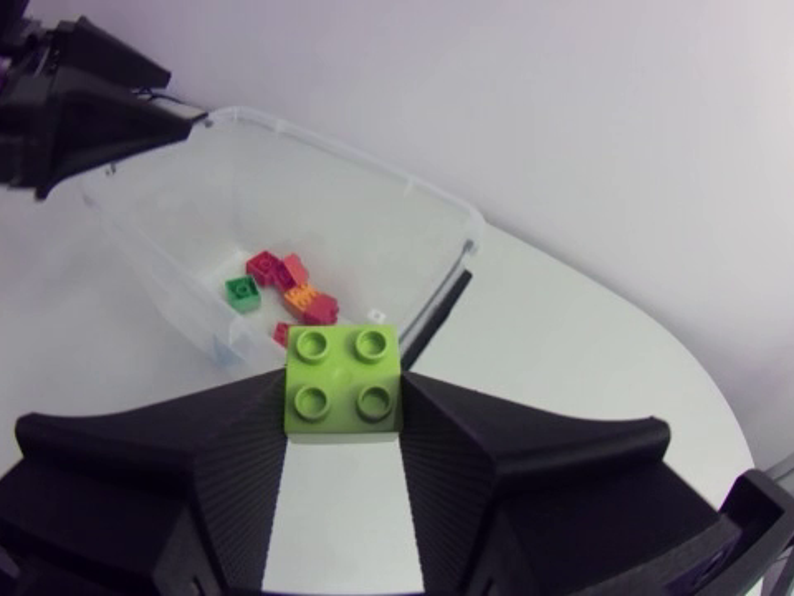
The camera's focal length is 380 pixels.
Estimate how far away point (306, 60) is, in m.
0.559
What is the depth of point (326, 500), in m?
0.275
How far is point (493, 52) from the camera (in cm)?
40.7
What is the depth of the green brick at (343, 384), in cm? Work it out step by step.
Actual size ≈ 2.9 cm
Edge pixels: (343, 326), (343, 432)
Apparent size = 432 − 326 = 106 px
Depth = focal length × actual size / apparent size = 380 × 2.9 / 106 = 10.4 cm
